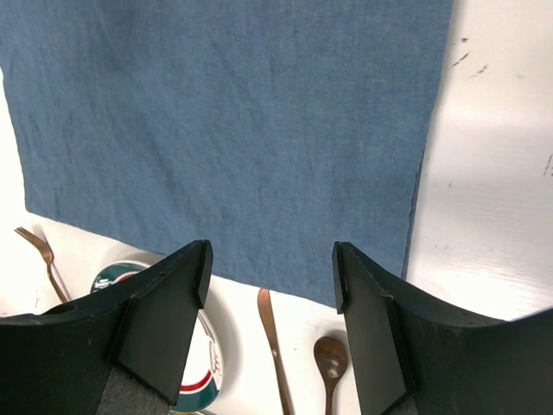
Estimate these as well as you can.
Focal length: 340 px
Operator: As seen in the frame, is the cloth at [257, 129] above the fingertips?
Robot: yes
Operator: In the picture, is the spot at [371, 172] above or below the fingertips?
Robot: above
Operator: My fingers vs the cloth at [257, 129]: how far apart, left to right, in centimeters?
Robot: 1.7 to the left
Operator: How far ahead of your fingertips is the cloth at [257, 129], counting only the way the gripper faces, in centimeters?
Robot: 14.5
